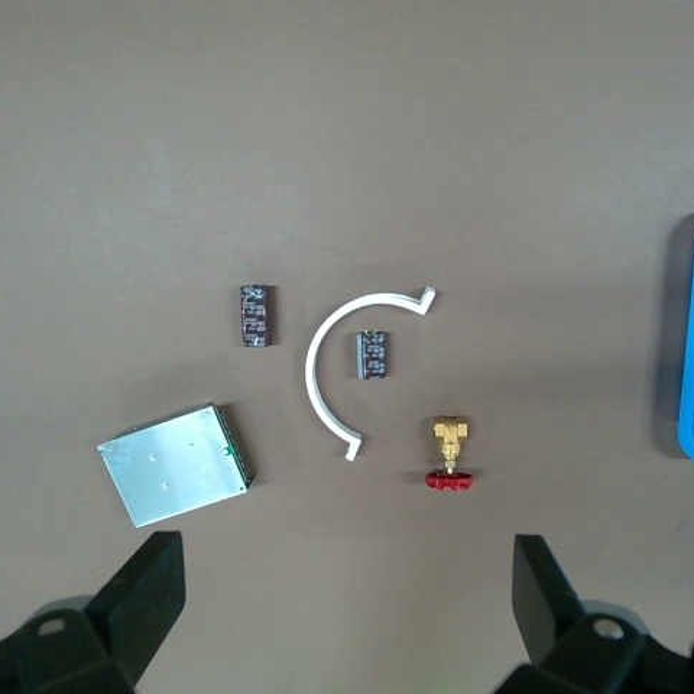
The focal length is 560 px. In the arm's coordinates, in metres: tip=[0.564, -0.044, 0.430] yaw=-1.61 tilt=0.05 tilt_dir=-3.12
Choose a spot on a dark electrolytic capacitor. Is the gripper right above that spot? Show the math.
Dark electrolytic capacitor: pixel (370, 343)
Where the gripper would land: (372, 357)
Offset right in the image ≈ -0.002 m
Offset up in the image ≈ 0.015 m
Image right, in the arm's axes = (cos(yaw), sin(yaw)) = (cos(-1.61), sin(-1.61)) = (-0.039, -0.999)
Image up, in the arm's axes = (-sin(yaw), cos(yaw)) = (0.999, -0.039)
Move = offset right × image right + offset up × image up = -0.002 × (-0.039, -0.999) + 0.015 × (0.999, -0.039) = (0.015, 0.001) m
Goal = tip + move = (0.564, -0.044) + (0.015, 0.001) = (0.579, -0.043) m
Distance to move = √(0.015² + 0.001²) = 0.015 m
Lined up (within 0.02 m)? 0.015 < 0.02, so yes
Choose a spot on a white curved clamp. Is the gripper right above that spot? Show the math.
White curved clamp: pixel (405, 302)
Where the gripper would land: (372, 357)
Offset right in the image ≈ 0.034 m
Offset up in the image ≈ 0.054 m
Image right, in the arm's axes = (cos(yaw), sin(yaw)) = (cos(-1.61), sin(-1.61)) = (-0.039, -0.999)
Image up, in the arm's axes = (-sin(yaw), cos(yaw)) = (0.999, -0.039)
Move = offset right × image right + offset up × image up = 0.034 × (-0.039, -0.999) + 0.054 × (0.999, -0.039) = (0.053, -0.036) m
Goal = tip + move = (0.564, -0.044) + (0.053, -0.036) = (0.617, -0.080) m
Distance to move = √(0.053² + (-0.036)²) = 0.064 m
Lined up (within 0.02 m)? 0.064 ≥ 0.02, so no
